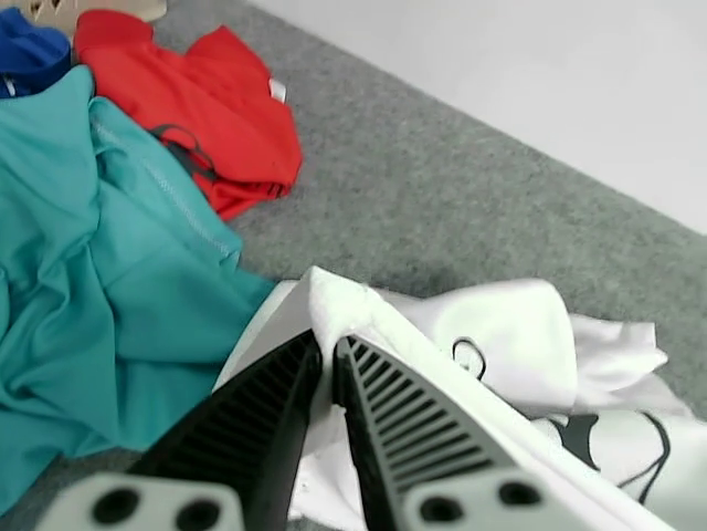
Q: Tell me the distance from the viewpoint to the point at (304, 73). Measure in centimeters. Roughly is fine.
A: Roughly 41 cm from the viewpoint.
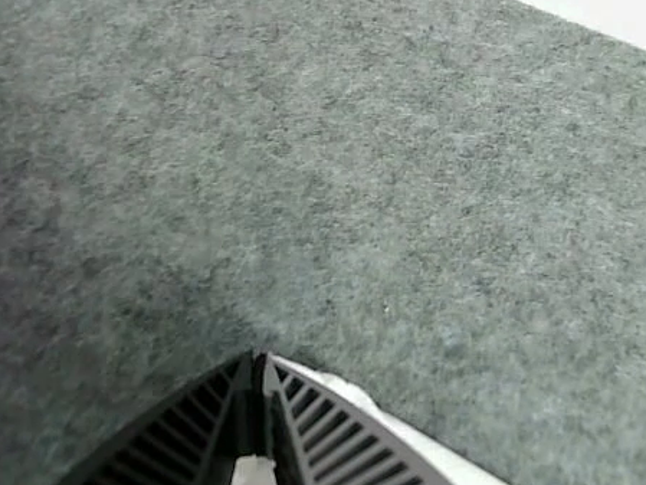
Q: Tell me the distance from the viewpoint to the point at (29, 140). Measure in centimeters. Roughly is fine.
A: Roughly 19 cm from the viewpoint.
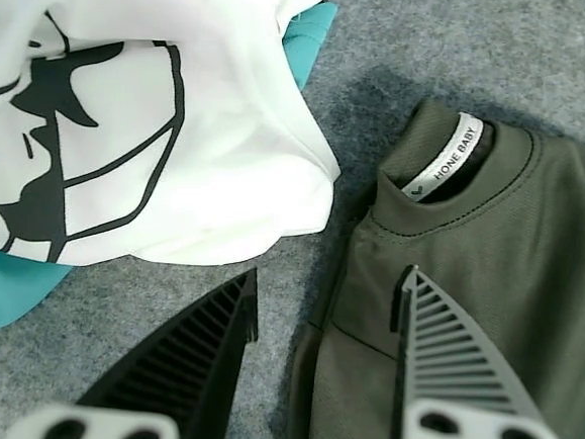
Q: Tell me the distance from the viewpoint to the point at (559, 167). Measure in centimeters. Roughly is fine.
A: Roughly 21 cm from the viewpoint.
